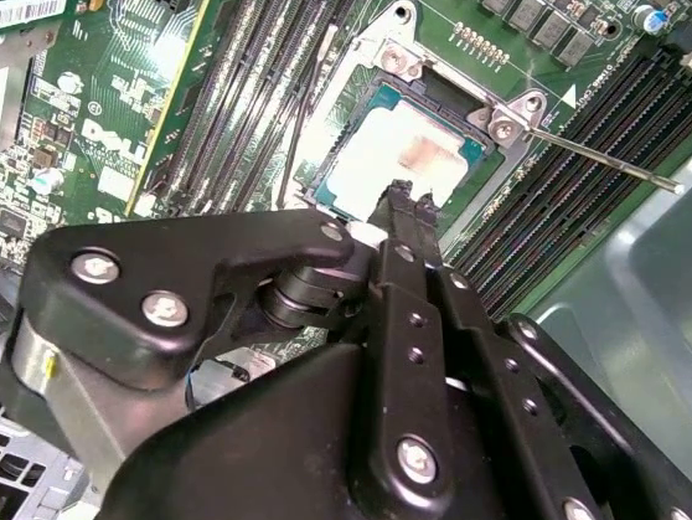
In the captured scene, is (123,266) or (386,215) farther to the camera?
(386,215)

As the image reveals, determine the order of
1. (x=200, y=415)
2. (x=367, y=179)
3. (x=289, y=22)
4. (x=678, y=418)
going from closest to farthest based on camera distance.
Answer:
(x=200, y=415) → (x=678, y=418) → (x=289, y=22) → (x=367, y=179)

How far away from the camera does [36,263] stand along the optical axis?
68mm

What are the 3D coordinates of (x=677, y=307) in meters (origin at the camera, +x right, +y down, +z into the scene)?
(0.110, 0.016, 0.159)

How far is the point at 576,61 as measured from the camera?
0.518 ft

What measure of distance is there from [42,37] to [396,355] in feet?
0.48

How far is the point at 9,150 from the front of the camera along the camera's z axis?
202mm

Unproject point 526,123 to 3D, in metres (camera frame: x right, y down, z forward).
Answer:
(0.064, -0.049, 0.172)

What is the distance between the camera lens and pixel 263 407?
0.222ft

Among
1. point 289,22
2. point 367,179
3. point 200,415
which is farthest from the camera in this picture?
point 367,179

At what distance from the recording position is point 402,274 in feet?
0.36

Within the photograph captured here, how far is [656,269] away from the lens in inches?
6.86

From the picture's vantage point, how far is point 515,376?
0.297 ft

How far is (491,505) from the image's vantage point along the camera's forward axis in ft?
0.23

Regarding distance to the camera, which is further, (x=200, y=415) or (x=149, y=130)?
(x=149, y=130)

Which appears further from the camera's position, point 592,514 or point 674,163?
point 674,163

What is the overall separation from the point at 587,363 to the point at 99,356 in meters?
0.17

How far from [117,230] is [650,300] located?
171 mm

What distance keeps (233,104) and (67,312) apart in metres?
0.13

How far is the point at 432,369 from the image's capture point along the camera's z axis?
0.266 feet

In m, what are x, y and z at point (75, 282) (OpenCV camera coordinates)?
(-0.036, 0.003, 0.067)

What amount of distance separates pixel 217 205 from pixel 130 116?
46mm

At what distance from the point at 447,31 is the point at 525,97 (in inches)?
1.42
